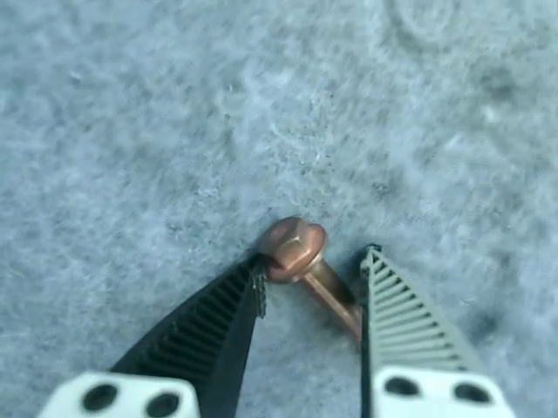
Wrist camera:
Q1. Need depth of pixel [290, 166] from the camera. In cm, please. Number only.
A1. 11.0

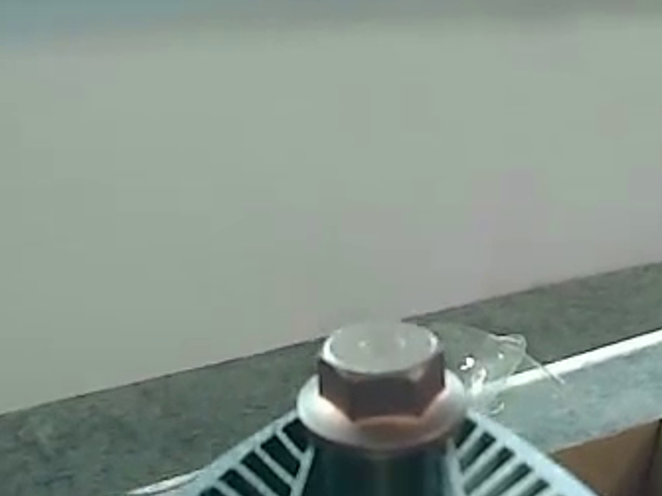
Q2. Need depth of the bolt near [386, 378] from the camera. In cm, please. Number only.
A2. 11.0

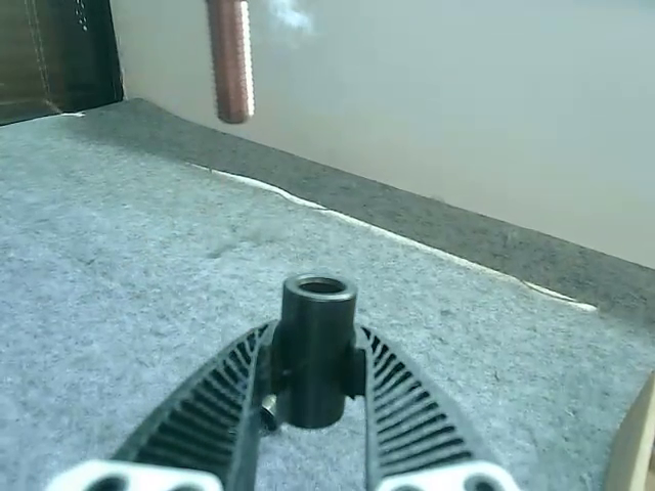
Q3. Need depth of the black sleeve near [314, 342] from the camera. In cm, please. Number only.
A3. 11.2

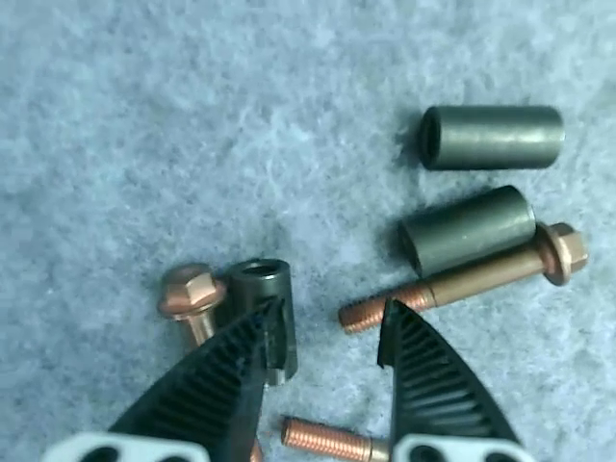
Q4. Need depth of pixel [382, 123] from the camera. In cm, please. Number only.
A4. 12.6

